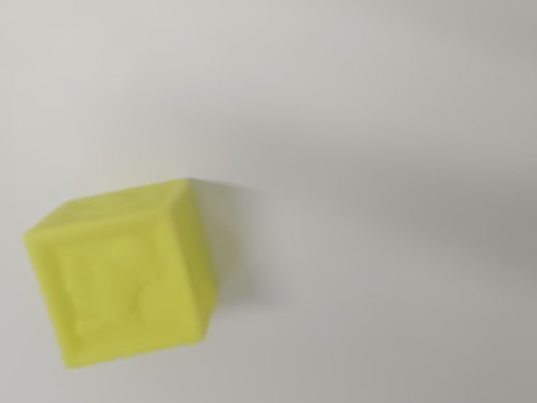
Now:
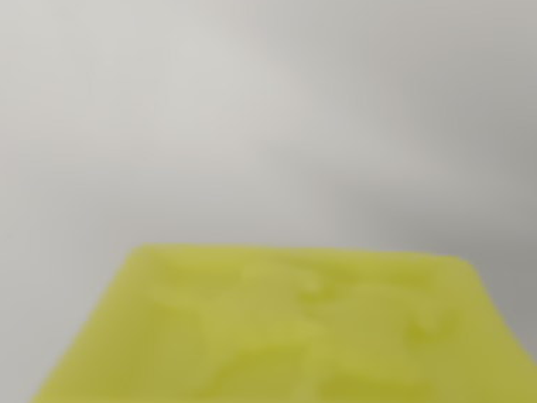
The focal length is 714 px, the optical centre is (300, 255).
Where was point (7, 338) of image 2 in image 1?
out of view
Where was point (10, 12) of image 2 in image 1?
out of view
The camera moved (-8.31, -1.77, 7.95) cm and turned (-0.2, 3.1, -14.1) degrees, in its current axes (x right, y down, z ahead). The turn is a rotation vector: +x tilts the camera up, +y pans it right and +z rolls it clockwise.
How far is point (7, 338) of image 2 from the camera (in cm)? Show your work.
In image 1: out of view, so can't triangulate
Depth: about 23.5 cm
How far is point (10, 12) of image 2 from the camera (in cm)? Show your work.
In image 1: out of view, so can't triangulate
Depth: about 20.6 cm
